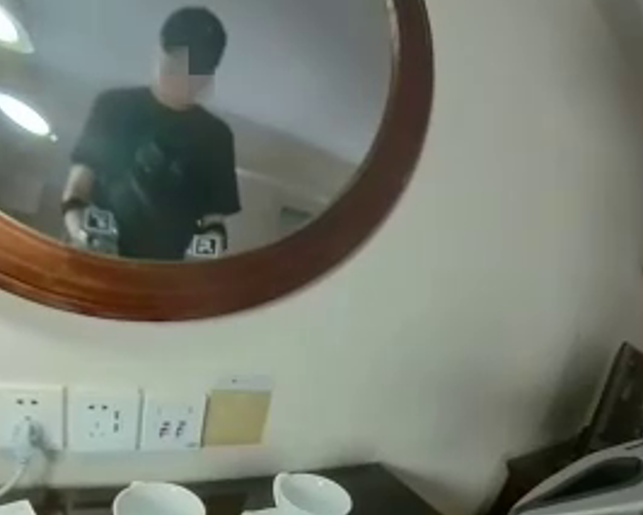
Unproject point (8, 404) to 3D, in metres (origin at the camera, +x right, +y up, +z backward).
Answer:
(-0.362, -0.147, -0.306)

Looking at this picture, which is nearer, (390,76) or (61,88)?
(61,88)

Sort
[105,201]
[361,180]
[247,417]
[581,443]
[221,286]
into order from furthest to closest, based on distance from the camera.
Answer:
[581,443], [361,180], [247,417], [221,286], [105,201]

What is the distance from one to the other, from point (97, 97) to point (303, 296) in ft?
1.194

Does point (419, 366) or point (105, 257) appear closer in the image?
point (105, 257)

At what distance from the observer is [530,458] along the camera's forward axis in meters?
1.134

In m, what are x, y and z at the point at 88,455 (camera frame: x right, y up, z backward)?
(-0.302, -0.241, -0.361)

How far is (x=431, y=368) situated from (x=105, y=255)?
25.11 inches

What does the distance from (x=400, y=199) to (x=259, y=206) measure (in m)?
0.258

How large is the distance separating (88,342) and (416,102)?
0.607 meters

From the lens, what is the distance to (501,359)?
901 mm

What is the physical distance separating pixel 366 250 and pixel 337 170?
133 millimetres

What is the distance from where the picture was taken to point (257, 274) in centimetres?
47.0

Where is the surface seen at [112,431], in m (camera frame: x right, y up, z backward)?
(-0.266, -0.209, -0.377)

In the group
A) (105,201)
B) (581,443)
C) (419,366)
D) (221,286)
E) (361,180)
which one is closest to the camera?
(105,201)

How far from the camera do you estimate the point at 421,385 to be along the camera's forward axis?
28.34 inches

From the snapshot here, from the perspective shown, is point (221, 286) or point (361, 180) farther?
point (361, 180)

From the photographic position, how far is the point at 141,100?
39.2 centimetres

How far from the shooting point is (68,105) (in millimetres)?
347

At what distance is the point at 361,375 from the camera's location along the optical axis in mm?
621

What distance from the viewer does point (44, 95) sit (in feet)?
1.091

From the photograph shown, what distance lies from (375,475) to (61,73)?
0.777 meters

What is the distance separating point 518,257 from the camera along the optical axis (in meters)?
0.878
